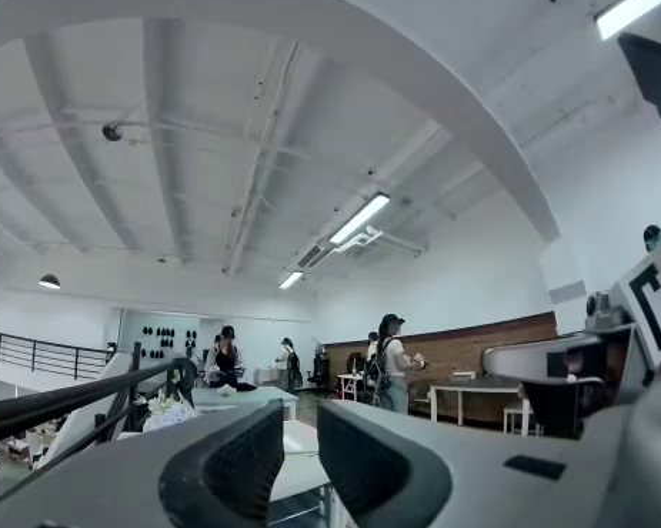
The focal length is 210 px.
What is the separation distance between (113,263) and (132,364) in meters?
2.765

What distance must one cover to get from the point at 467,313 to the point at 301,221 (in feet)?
10.460

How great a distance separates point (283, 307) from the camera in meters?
6.177

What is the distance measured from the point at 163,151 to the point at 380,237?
3349 mm

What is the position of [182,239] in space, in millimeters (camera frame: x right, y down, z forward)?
(-3376, -663, 4257)

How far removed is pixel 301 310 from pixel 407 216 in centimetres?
424.4

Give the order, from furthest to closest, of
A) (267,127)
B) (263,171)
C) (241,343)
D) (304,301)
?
1. (304,301)
2. (241,343)
3. (263,171)
4. (267,127)

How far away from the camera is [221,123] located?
210.4 cm

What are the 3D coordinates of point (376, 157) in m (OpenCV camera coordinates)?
(0.619, -1.402, 2.750)

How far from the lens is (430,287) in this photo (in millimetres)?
3624

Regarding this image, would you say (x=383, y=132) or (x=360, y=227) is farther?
(x=360, y=227)

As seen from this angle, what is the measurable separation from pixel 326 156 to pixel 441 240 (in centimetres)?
233.6

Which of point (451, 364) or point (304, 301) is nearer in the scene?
point (451, 364)

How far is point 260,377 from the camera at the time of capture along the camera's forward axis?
5045 mm

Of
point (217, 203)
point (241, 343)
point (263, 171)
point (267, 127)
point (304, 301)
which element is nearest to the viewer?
point (267, 127)

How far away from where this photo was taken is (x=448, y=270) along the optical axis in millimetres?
3372

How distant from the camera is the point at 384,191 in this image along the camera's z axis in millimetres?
2809

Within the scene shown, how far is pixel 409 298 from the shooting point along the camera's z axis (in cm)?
395.4

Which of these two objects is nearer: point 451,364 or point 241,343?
point 451,364

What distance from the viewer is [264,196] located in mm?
3320

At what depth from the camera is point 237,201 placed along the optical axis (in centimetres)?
341.1

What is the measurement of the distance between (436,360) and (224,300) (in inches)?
206.10

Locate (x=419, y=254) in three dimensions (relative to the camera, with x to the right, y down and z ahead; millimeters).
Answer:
(1638, -190, 3937)
